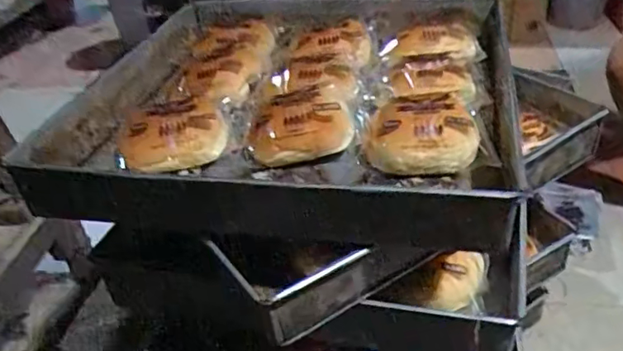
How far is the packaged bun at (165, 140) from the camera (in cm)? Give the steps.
Edge pixels: (117, 149), (229, 127)
Real span ≈ 11.0 cm
Span in the image = √((229 − 117)² + (149 − 127)²) = 114 px
Focal length ≈ 550 px
Depth = focal length × real span ÷ span in the image = 550 × 11.0 ÷ 114 = 53.1 cm
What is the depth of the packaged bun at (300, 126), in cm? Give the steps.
Edge pixels: (246, 141), (352, 115)
Real span ≈ 10.4 cm
Span in the image = √((352 − 246)² + (141 − 115)²) = 109 px
Depth = focal length × real span ÷ span in the image = 550 × 10.4 ÷ 109 = 52.5 cm
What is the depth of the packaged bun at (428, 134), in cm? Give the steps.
Edge pixels: (363, 134), (480, 135)
Real span ≈ 10.6 cm
Span in the image = √((480 − 363)² + (135 − 134)²) = 117 px
Depth = focal length × real span ÷ span in the image = 550 × 10.6 ÷ 117 = 49.8 cm
